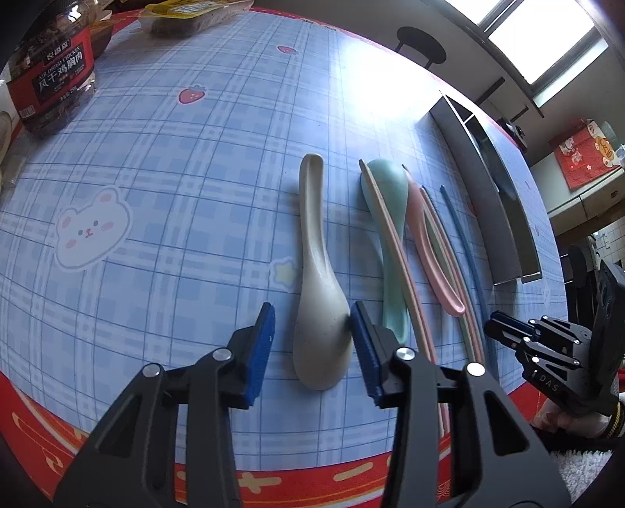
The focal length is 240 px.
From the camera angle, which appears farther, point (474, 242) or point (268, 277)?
point (474, 242)

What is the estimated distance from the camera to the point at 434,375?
6.2 cm

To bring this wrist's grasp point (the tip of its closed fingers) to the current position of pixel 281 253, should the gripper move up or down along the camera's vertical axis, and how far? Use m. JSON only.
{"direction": "up", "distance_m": 0.034}

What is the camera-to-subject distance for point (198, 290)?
0.12 metres

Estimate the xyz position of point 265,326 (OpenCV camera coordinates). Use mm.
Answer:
(-20, 32, 97)

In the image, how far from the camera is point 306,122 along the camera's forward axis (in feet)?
0.62

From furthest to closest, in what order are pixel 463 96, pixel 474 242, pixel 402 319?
1. pixel 463 96
2. pixel 474 242
3. pixel 402 319

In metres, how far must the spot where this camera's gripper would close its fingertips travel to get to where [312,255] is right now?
0.03

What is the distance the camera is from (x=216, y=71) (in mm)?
180

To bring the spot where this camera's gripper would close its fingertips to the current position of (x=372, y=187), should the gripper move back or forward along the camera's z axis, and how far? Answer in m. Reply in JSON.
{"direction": "forward", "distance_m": 0.024}

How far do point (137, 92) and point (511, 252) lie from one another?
1.331 feet

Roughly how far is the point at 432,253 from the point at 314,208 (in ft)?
0.34

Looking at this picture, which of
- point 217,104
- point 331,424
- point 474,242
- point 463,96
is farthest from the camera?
point 463,96

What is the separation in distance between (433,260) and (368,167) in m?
0.09

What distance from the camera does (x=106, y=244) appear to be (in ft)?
0.35

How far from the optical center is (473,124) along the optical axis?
294 millimetres

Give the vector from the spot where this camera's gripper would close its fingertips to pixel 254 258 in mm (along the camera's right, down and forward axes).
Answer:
(-34, -30, 7)

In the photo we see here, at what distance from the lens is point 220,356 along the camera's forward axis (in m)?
0.07

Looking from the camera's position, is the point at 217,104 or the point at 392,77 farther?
the point at 392,77

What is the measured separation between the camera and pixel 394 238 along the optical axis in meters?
0.15

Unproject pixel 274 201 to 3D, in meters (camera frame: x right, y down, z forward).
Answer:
(-0.025, -0.032, 0.154)

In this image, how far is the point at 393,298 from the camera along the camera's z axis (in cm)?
15.0

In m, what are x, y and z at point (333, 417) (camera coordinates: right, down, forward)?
(0.012, 0.101, 0.120)

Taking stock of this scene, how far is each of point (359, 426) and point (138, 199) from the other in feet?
0.67

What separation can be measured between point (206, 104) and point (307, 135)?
3.66 inches

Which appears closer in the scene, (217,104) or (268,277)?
(268,277)

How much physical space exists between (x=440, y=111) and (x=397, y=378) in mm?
357
